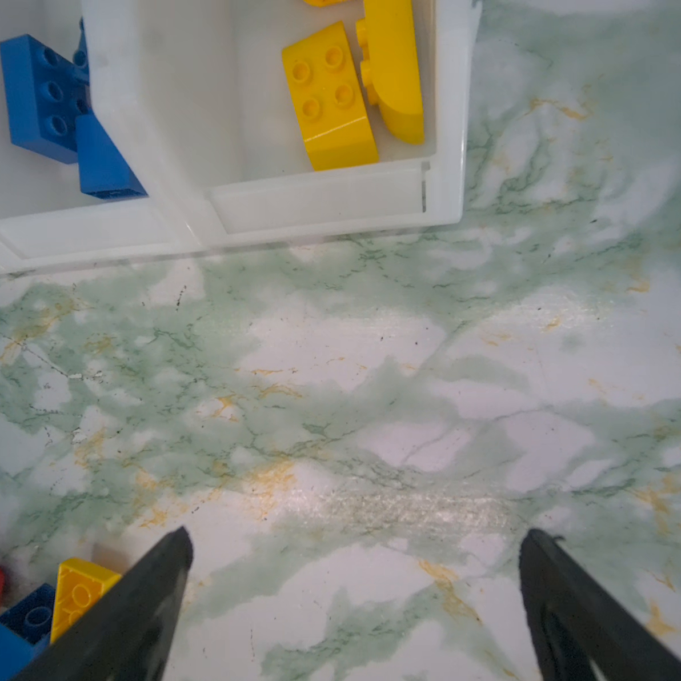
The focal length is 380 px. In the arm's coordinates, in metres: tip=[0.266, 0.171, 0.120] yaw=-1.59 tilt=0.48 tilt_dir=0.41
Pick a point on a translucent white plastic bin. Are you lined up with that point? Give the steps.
Translucent white plastic bin: at (193, 108)
Where the gripper would land: (390, 429)
Gap right in the image ≈ -0.078 m
Gap up in the image ≈ 0.137 m
Image right, in the arm's axes = (cos(yaw), sin(yaw)) = (cos(-1.59), sin(-1.59)) = (-0.019, -1.000)
Image up, in the arm's axes = (-sin(yaw), cos(yaw)) = (1.000, -0.019)
Move = gap right × image right + gap up × image up = -0.078 × (-0.019, -1.000) + 0.137 × (1.000, -0.019) = (0.138, 0.075) m
Goal = tip + move = (0.266, 0.171) + (0.138, 0.075) = (0.404, 0.246) m
Distance to move = √(0.138² + 0.075²) = 0.157 m
Lined up (within 0.02 m)? 0.157 ≥ 0.02, so no
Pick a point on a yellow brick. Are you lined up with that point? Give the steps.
Yellow brick: at (319, 67)
Where the gripper would land: (390, 429)
Gap right in the image ≈ -0.031 m
Gap up in the image ≈ 0.163 m
Image right, in the arm's axes = (cos(yaw), sin(yaw)) = (cos(-1.59), sin(-1.59)) = (-0.019, -1.000)
Image up, in the arm's axes = (-sin(yaw), cos(yaw)) = (1.000, -0.019)
Move = gap right × image right + gap up × image up = -0.031 × (-0.019, -1.000) + 0.163 × (1.000, -0.019) = (0.164, 0.028) m
Goal = tip + move = (0.266, 0.171) + (0.164, 0.028) = (0.430, 0.199) m
Distance to move = √(0.164² + 0.028²) = 0.166 m
Lined up (within 0.02 m)? 0.166 ≥ 0.02, so no
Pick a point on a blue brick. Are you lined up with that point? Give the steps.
Blue brick: at (44, 91)
Where the gripper would land: (390, 429)
Gap right in the image ≈ -0.174 m
Gap up in the image ≈ 0.164 m
Image right, in the arm's axes = (cos(yaw), sin(yaw)) = (cos(-1.59), sin(-1.59)) = (-0.019, -1.000)
Image up, in the arm's axes = (-sin(yaw), cos(yaw)) = (1.000, -0.019)
Move = gap right × image right + gap up × image up = -0.174 × (-0.019, -1.000) + 0.164 × (1.000, -0.019) = (0.167, 0.171) m
Goal = tip + move = (0.266, 0.171) + (0.167, 0.171) = (0.433, 0.342) m
Distance to move = √(0.167² + 0.171²) = 0.239 m
Lined up (within 0.02 m)? 0.239 ≥ 0.02, so no
